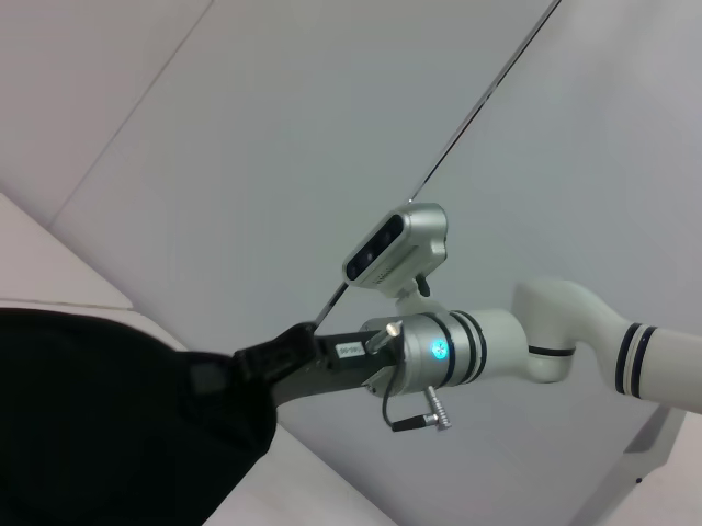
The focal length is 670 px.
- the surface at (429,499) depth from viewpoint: 81.3 centimeters
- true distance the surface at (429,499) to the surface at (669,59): 59.9 centimeters
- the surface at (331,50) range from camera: 88.1 centimeters
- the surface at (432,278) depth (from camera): 84.3 centimeters
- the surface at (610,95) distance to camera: 81.3 centimeters
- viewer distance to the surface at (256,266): 87.8 centimeters
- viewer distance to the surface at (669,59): 80.1 centimeters
